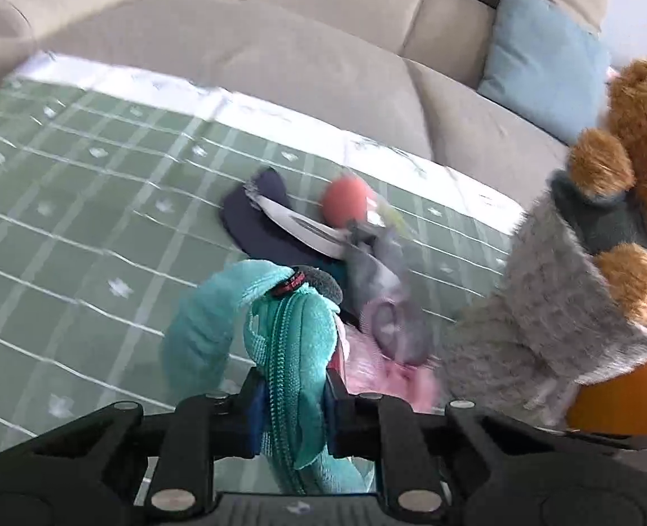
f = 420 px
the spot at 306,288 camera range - 15 cm
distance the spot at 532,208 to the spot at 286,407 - 22 cm
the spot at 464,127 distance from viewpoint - 76 cm
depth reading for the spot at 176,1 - 79 cm
